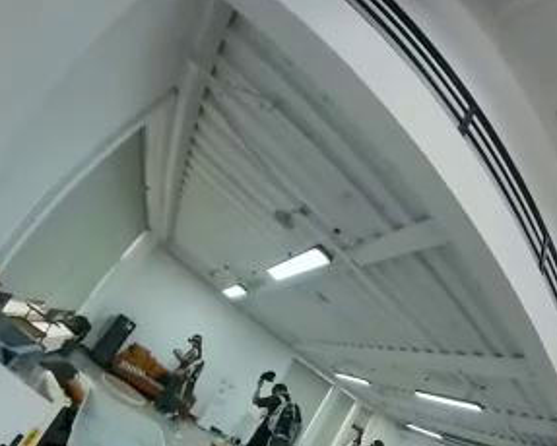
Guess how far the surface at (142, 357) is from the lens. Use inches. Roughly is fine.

Maybe 200 in.

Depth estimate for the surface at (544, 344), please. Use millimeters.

Around 1563 mm.

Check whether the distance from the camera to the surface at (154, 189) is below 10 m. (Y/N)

Y.

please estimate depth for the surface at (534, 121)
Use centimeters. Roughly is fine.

I'd say 289 cm.

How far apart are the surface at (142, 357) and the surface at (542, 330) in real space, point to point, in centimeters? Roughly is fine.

Straight line: 612 cm.

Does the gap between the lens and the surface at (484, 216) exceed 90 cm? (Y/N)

Y.

